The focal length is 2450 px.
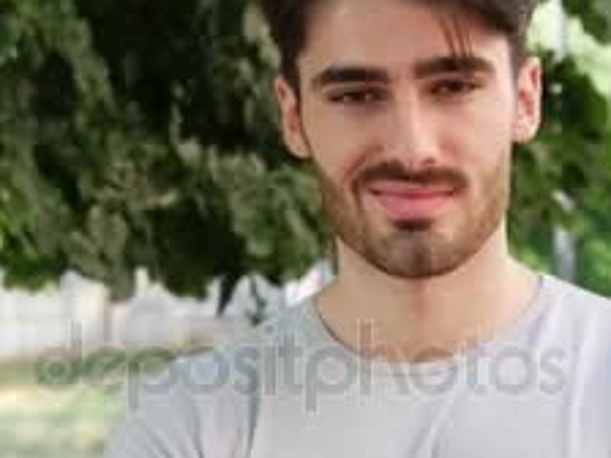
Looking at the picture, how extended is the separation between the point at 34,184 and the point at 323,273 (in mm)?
2182

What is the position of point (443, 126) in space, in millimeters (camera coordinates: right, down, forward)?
(127, -95, 2265)

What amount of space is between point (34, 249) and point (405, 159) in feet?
11.1

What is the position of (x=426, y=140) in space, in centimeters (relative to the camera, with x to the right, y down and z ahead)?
(11, -8, 225)

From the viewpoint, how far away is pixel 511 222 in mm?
6552

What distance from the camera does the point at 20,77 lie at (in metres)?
5.70

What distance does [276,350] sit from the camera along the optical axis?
237cm

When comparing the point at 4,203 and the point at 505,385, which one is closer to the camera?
the point at 505,385

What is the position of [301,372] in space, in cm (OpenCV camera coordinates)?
(0, 14, 233)

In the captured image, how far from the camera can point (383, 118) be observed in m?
2.27

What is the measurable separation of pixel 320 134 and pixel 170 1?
3.94m

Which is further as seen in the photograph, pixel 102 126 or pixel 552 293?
pixel 102 126

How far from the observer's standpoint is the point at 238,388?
2358mm

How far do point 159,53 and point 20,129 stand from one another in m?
0.72

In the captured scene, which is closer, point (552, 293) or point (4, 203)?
point (552, 293)

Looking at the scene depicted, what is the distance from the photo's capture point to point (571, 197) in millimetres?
6747

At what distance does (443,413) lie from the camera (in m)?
2.24

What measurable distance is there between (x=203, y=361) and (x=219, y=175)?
357cm

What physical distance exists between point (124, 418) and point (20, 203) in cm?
298

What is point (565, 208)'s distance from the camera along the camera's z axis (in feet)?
22.2

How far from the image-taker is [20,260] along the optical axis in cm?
576
